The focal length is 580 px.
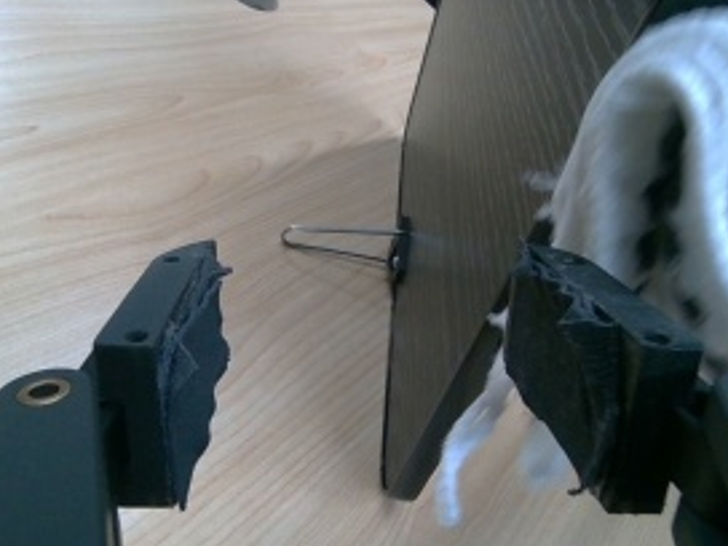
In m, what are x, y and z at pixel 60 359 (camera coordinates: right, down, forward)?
(-0.127, 0.036, 0.231)

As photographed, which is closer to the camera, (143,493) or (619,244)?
(143,493)

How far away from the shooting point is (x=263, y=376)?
27.5 cm

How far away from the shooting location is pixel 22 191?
26.8 cm

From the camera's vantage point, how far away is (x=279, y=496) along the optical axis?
24.5 centimetres

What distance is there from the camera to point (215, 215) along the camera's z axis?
320 millimetres

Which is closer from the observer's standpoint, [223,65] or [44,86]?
[44,86]

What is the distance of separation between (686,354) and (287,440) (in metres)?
0.213

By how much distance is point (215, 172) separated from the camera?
340mm

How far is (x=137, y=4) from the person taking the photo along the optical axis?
0.401 meters

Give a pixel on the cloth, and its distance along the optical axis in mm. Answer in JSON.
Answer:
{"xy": [705, 159], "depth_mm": 114}

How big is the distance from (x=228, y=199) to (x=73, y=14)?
0.169 meters

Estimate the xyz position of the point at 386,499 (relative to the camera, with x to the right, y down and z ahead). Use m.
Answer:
(0.010, 0.105, 0.270)

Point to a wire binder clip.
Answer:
(343, 239)

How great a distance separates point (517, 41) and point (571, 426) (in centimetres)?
17.7

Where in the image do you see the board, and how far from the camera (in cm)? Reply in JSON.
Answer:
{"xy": [504, 89], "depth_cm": 22.7}

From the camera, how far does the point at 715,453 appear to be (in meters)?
0.067

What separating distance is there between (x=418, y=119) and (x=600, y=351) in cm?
34.4

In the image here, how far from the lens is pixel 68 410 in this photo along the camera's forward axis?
0.062 metres

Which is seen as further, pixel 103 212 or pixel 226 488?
pixel 103 212
